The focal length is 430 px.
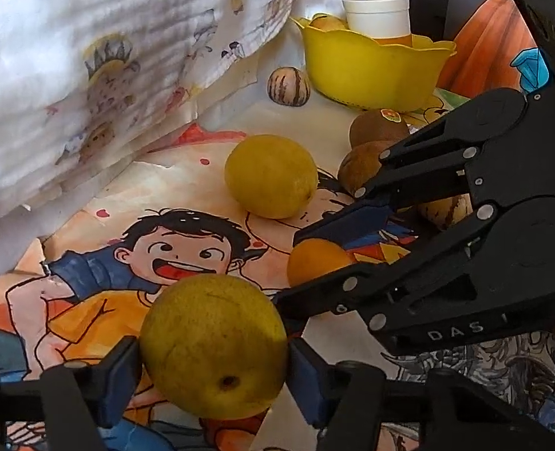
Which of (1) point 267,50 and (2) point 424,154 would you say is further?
(1) point 267,50

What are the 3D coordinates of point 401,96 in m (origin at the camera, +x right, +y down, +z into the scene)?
(0.152, -0.154, 0.479)

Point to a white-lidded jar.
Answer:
(375, 12)

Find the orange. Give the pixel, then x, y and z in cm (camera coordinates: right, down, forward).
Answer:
(315,261), at (1.9, 1.7, 20.4)

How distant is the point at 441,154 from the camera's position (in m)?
0.200

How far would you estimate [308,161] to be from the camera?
0.901ft

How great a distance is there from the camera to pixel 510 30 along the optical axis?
2.364ft

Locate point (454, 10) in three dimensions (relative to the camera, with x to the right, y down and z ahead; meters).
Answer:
(0.379, -0.438, 0.738)

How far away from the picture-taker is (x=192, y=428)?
14.9 centimetres

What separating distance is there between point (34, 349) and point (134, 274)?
0.071m

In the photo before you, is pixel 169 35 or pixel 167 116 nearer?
pixel 169 35

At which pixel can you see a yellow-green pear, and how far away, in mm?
(215, 347), 113 mm

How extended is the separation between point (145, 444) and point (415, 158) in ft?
0.596

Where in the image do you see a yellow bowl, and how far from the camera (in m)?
(375, 67), 0.449 m

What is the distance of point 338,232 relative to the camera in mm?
216

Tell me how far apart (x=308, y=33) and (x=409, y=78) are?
13.0 cm

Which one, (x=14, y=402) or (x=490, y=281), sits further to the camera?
(x=490, y=281)

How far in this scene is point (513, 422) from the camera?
0.069 meters

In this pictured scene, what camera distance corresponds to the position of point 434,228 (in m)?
0.301

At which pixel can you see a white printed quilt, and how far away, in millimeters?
(9,47), 106 millimeters

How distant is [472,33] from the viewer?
753 millimetres

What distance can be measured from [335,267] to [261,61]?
35.7 centimetres
